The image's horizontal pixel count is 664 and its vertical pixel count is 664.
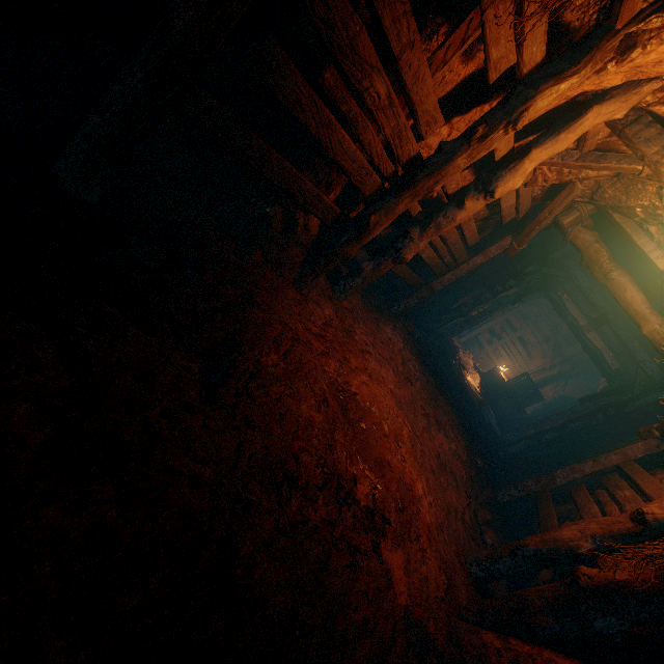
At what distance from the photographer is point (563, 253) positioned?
9.10 meters

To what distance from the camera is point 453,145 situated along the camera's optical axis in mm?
3459

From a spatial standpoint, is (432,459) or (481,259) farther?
(481,259)

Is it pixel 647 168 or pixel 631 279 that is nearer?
pixel 647 168

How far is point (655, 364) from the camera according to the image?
8242 mm

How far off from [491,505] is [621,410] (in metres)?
4.81

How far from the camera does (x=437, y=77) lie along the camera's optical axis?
2.89 m

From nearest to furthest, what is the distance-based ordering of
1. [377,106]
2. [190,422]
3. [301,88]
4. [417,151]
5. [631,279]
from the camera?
[190,422], [301,88], [377,106], [417,151], [631,279]

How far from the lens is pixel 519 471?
7.55 meters

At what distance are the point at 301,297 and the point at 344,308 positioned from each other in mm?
1190

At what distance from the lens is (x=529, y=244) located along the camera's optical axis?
30.8 feet

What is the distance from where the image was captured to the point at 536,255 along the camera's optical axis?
9.88m

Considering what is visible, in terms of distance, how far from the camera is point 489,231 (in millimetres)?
7312

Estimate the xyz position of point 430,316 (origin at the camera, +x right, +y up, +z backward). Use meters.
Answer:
(3.15, 0.48, -10.66)

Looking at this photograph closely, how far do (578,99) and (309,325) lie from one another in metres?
4.21

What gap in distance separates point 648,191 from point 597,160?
1.14m

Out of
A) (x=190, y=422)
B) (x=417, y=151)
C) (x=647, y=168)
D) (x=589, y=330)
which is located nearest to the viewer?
(x=190, y=422)

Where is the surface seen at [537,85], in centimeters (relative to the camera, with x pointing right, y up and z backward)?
(196, 235, -316)

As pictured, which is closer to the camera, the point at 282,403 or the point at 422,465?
the point at 282,403

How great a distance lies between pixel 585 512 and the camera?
14.7 ft

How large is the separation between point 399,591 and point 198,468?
202cm

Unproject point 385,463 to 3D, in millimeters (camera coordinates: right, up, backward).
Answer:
(559, -1372, -3471)

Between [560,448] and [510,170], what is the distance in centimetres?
757
